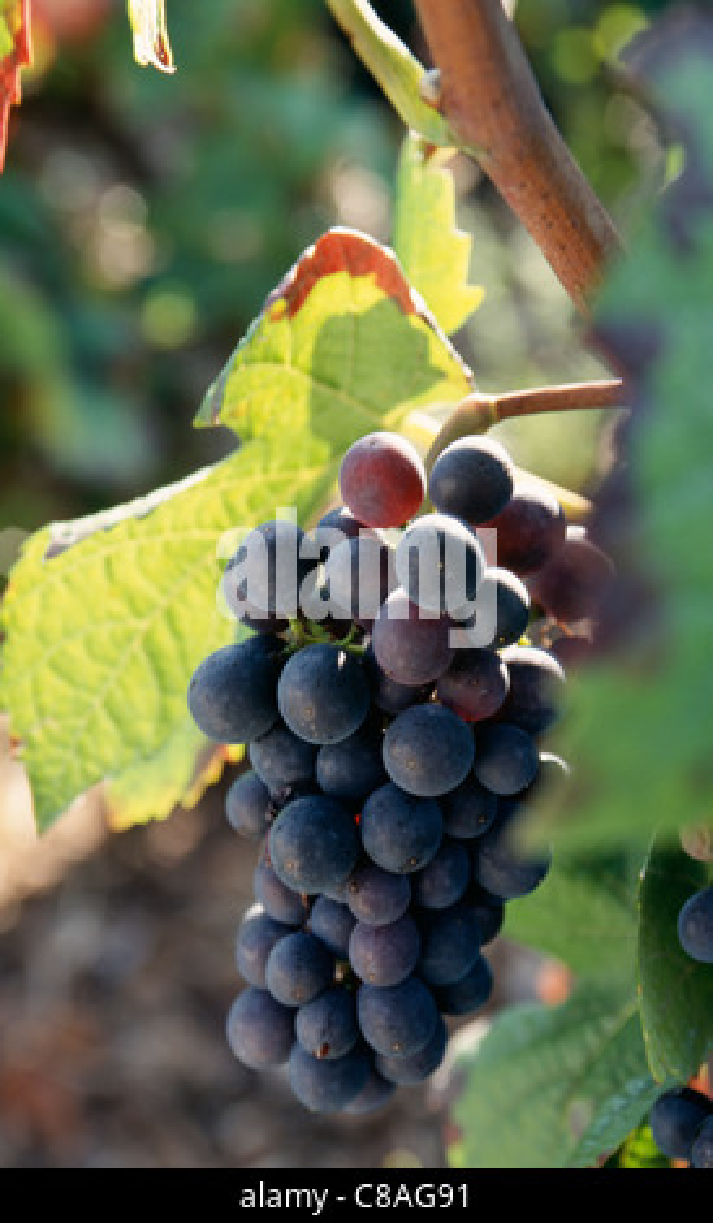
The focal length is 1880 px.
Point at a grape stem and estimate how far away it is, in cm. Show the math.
Pixel: (529, 404)
Opposite edges: (438, 433), (623, 404)
Apparent size = sqrt((623 - 438)^2 + (433 - 404)^2) = 187 px
Real size: about 3.1 cm
Depth = focal length * real size / apparent size = 1880 * 3.1 / 187 = 31.2 cm
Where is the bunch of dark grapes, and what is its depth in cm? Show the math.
Pixel: (389, 755)
Opposite edges: (326, 1109), (446, 448)
Apparent size = sqrt((446 - 326)^2 + (1109 - 448)^2) = 672 px
Real size: about 10.7 cm
Depth = focal length * real size / apparent size = 1880 * 10.7 / 672 = 29.9 cm
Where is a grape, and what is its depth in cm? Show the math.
Pixel: (238, 690)
Opposite edges: (209, 737), (269, 636)
Apparent size = sqrt((269 - 209)^2 + (737 - 636)^2) = 117 px
Real size: about 1.9 cm
Depth = focal length * real size / apparent size = 1880 * 1.9 / 117 = 30.5 cm
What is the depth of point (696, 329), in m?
0.201
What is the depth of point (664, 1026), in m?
0.306
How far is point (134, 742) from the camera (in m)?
0.357
